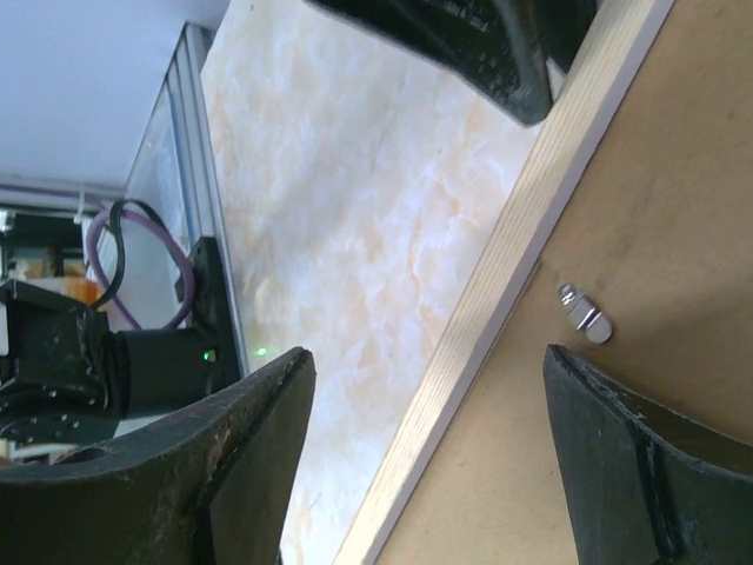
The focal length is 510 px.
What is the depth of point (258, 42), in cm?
34.6
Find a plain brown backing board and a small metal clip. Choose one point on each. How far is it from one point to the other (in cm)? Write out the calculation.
Plain brown backing board: at (748, 230), depth ≈ 11.4 cm
Small metal clip: at (586, 317), depth ≈ 14.3 cm
Gap in the image plane ≈ 3.6 cm
Depth gap = 14.3 - 11.4 = 2.9 cm
Total distance = √(gap in the image plane² + depth gap²) = √(3.6² + 2.9²) = 4.6 cm
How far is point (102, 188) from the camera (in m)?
0.62
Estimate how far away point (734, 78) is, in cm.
11.6
